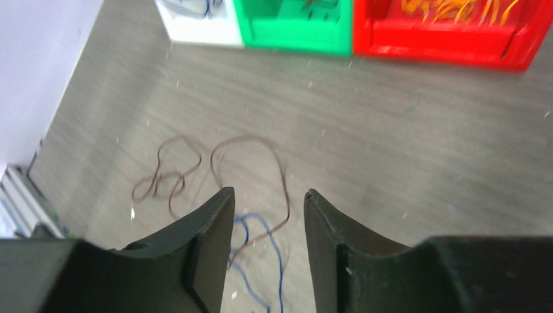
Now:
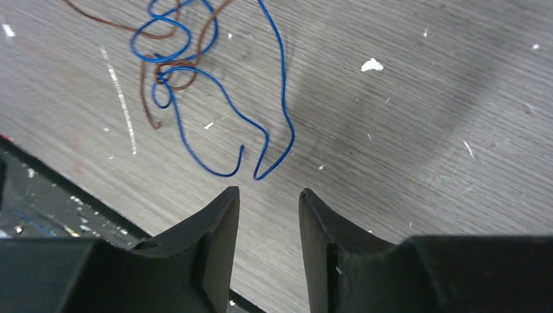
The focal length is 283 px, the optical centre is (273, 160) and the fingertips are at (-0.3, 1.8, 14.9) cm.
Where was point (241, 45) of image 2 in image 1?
[259, 249]
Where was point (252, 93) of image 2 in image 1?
[263, 278]
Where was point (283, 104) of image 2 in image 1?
[279, 290]
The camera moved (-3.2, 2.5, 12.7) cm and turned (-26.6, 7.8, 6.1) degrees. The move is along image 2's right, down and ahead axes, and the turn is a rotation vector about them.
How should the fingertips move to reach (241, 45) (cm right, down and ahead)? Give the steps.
In image 1: (259, 249)
Lens distortion: small
With the camera's turn undone = (259, 249) rotated by (26.6, -7.8, -6.1) degrees = (223, 118)
Disparity in y = 118 - 45 = 73 px
Pixels from centre = 118 - 160 = -42 px
Depth = (focal length * move down - pixels from centre * move ahead) / disparity = (283 * 2.5 - (-42) * 12.7) / 73 = (707.5 - (-533.4)) / 73 = 1240.9 / 73 = 17.0 cm
Right of the camera = (x - centre x) * depth / focal length = (241 - 273) * 17.0 / 283 = -1.9 cm
Down from the camera = (y - centre y) * depth / focal length = (45 - 160) * 17.0 / 283 = -6.9 cm
Offset = (right, down, depth) - fingertips = (-1.9, -6.9, 17.0) - (-0.3, 1.8, 14.9) = (-1.6, -8.7, 2.1) cm
Would closing now pinch that exact spot? no
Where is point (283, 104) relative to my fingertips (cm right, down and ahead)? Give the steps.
In image 1: (279, 290)
Lens distortion: small
With the camera's turn undone = (279, 290) rotated by (26.6, -7.8, -6.1) degrees = (247, 151)
Disparity in y = 151 - 104 = 47 px
Pixels from centre = 151 - 160 = -9 px
Depth = (focal length * move down - pixels from centre * move ahead) / disparity = (283 * 2.5 - (-9) * 12.7) / 47 = (707.5 - (-114.3)) / 47 = 821.8 / 47 = 17.5 cm
Right of the camera = (x - centre x) * depth / focal length = (283 - 273) * 17.5 / 283 = 0.6 cm
Down from the camera = (y - centre y) * depth / focal length = (104 - 160) * 17.5 / 283 = -3.5 cm
Offset = (right, down, depth) - fingertips = (0.6, -3.5, 17.5) - (-0.3, 1.8, 14.9) = (0.9, -5.3, 2.6) cm
Would closing now pinch that exact spot? no
